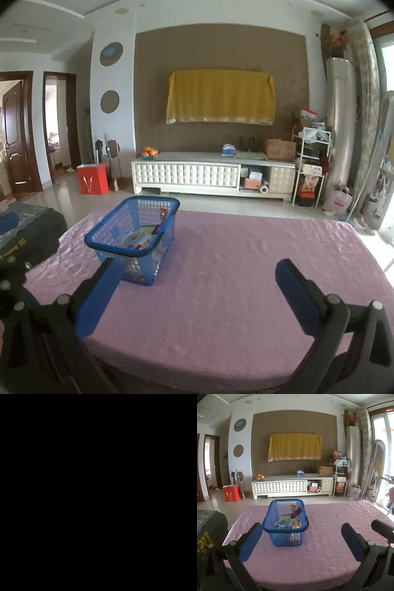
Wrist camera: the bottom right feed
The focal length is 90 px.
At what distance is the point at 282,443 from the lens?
66.85 inches

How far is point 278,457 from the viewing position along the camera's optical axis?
1.796 m

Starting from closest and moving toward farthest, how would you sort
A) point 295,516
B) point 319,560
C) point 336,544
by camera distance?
point 319,560 < point 336,544 < point 295,516

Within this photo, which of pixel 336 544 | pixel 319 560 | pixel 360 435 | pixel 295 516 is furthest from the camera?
pixel 360 435

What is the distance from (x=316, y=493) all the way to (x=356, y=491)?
0.871 m

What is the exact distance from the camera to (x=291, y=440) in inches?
66.65

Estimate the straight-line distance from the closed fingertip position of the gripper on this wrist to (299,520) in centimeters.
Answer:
36.1

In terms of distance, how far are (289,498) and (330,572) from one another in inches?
64.55

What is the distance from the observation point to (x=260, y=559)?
0.928 feet

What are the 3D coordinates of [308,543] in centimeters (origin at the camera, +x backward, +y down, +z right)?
(-37.3, 23.1, 5.4)

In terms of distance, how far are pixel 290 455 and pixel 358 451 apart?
1.490 metres

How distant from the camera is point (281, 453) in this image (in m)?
1.775

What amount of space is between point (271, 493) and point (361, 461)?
6.939 feet

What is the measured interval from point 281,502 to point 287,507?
0.158 feet

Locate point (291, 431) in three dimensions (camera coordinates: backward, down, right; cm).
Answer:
(-167.2, -130.0, -9.7)

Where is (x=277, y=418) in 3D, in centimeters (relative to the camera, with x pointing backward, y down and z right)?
(-153.2, -162.7, -42.8)

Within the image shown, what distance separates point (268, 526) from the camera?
363 millimetres

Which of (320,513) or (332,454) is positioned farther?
(332,454)

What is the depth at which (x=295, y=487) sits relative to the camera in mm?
1801

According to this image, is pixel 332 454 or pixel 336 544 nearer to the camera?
pixel 336 544

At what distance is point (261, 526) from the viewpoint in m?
0.113

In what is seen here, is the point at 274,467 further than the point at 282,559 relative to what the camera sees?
Yes

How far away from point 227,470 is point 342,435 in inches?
136.66

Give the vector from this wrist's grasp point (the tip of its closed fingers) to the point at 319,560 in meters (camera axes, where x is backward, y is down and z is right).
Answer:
(-0.153, 0.224, 0.082)

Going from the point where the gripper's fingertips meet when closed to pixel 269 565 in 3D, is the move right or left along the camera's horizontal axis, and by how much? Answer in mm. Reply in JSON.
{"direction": "left", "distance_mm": 109}

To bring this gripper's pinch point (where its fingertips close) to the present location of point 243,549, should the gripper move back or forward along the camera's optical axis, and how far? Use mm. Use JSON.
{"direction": "back", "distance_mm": 62}

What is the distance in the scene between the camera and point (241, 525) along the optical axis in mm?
477
